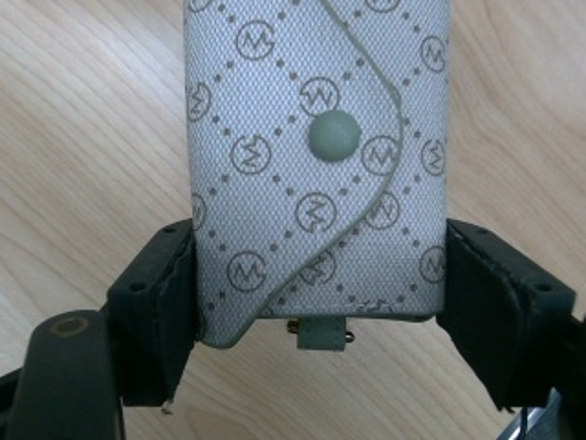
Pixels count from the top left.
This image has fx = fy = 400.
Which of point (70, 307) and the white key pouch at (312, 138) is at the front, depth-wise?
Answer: The closer one is the white key pouch at (312, 138).
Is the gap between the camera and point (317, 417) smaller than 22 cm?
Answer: Yep
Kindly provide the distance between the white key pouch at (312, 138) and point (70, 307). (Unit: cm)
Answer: Straight line: 13.0 cm.
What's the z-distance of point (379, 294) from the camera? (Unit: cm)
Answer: 8.3 cm or so.
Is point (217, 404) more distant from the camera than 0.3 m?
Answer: Nope
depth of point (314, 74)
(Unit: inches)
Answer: 3.0 in, roughly.
